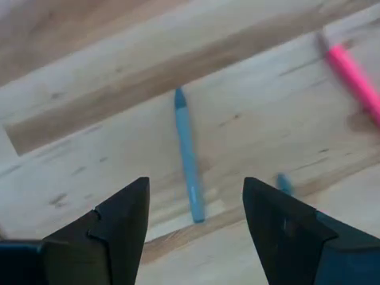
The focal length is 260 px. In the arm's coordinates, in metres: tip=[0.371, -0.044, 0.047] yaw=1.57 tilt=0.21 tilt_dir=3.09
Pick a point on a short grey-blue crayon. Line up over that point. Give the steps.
Short grey-blue crayon: pixel (188, 160)
Going straight down, the gripper lands at: (193, 162)
Gap right in the picture ~ -0.003 m
Gap up in the picture ~ 0.002 m
Picture right, in the arm's axes = (cos(yaw), sin(yaw)) = (cos(1.57), sin(1.57)) = (0.001, 1.000)
Picture up, in the arm's axes = (-sin(yaw), cos(yaw)) = (-1.000, 0.001)
Move = gap right * picture right + gap up * picture up = -0.003 * (0.001, 1.000) + 0.002 * (-1.000, 0.001) = (-0.002, -0.003) m
New position = tip + move = (0.371, -0.044) + (-0.002, -0.003) = (0.369, -0.047) m
Distance to move = sqrt((-0.002)**2 + (-0.003)**2) = 0.004 m
Lined up before the move (within 0.02 m)? 0.004 < 0.02, so yes
